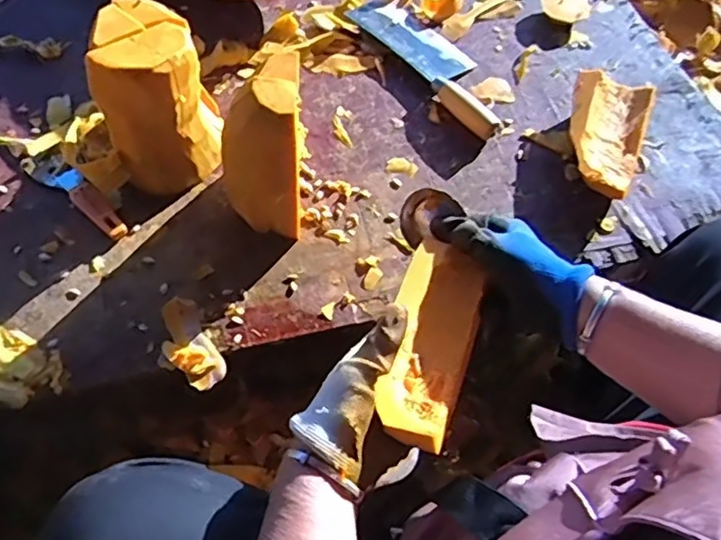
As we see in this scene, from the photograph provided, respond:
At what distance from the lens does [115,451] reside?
2.390 feet

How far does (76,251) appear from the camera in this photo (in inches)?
24.87

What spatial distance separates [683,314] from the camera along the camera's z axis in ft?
1.46

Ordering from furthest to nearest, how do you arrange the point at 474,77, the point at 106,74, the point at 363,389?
the point at 474,77 > the point at 106,74 > the point at 363,389

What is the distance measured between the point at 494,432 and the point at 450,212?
40.0cm

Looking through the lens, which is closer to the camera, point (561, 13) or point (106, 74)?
point (106, 74)

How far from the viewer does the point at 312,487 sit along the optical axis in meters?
0.40

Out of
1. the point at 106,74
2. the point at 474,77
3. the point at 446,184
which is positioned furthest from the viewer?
the point at 474,77

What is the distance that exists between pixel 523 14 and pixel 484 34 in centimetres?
6.6

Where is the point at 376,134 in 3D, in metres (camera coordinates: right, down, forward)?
(0.019, -0.166, 0.740)

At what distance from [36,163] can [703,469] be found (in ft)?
2.29

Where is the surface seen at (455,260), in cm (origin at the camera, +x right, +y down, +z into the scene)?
(8.1, -0.8, 51.6)

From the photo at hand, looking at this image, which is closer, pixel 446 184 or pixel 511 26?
pixel 446 184

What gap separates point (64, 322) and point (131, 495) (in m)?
0.25

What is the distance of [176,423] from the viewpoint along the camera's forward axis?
70.3cm

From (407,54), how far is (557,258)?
0.42 meters

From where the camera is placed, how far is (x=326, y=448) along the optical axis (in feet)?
1.32

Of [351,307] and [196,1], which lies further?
[196,1]

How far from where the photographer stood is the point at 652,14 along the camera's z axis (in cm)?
97.5

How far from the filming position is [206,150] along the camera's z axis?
676 mm

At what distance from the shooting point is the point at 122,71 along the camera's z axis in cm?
54.7

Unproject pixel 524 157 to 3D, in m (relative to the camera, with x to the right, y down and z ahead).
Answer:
(0.198, -0.136, 0.734)

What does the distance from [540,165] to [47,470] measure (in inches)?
27.85
